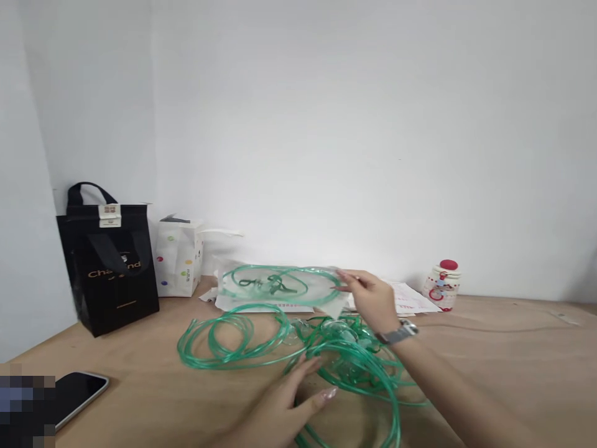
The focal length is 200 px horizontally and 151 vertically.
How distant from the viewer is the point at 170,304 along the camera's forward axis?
1.555 feet

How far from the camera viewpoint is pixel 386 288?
0.931 ft

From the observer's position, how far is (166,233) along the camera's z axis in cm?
47.6

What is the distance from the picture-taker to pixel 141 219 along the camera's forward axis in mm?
376

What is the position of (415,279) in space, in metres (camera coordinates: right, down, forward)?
(0.394, 0.245, 0.672)

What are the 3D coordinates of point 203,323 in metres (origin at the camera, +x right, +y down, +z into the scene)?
(-0.199, 0.273, 0.399)

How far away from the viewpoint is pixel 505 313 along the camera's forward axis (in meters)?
0.585

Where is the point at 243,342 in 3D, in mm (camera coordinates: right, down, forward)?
(-107, 304, 373)

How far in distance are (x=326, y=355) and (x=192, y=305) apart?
341mm

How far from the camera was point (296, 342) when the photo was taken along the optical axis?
393 mm

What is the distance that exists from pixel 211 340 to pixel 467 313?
0.668 m

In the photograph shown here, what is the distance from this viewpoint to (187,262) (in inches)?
19.33

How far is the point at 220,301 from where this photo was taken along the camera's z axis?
0.466 meters

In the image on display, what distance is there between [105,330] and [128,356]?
0.095 meters

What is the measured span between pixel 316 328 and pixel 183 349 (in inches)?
9.93

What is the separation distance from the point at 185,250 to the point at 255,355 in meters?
0.336

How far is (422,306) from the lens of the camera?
1.703 ft
